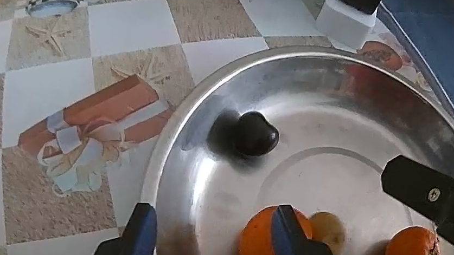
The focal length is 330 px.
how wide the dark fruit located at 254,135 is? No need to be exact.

~26 mm

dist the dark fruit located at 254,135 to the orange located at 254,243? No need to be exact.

~63 mm

